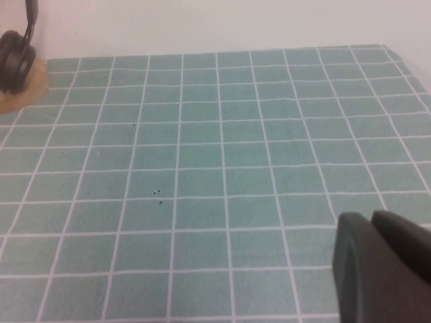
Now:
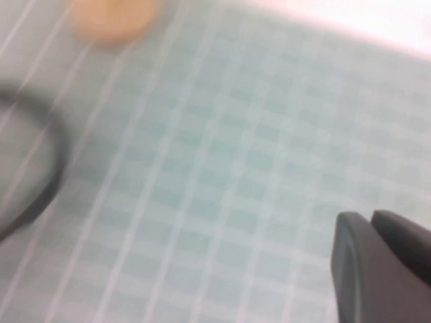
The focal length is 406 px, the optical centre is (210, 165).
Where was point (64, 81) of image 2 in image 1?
out of view
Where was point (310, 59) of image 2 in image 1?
out of view
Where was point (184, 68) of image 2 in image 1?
out of view
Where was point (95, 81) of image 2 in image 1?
out of view
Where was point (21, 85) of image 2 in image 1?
out of view
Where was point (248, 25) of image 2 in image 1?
out of view
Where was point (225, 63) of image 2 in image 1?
out of view
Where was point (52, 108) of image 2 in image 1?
out of view
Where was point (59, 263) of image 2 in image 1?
out of view
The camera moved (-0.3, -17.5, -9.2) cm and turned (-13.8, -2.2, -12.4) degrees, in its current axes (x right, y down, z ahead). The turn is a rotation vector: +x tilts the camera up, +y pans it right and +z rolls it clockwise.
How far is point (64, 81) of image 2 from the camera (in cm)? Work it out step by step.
Same point in image 1: out of view, so can't triangulate
Depth ≈ 37.9 cm
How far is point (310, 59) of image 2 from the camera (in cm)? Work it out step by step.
Same point in image 1: out of view, so can't triangulate
Depth ≈ 42.2 cm
